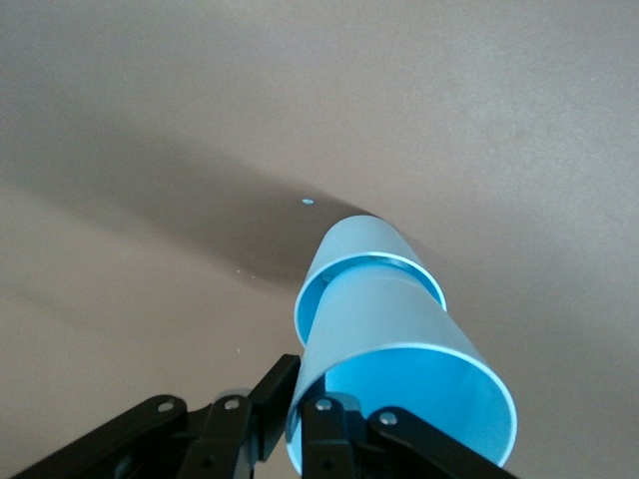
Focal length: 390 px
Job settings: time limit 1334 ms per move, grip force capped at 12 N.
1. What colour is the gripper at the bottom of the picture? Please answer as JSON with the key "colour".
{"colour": "black"}
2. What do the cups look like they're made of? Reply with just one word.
Plastic
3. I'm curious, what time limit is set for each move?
1334 ms per move
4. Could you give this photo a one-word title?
Cups
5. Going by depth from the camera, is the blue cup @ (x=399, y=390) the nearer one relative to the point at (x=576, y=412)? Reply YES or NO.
YES
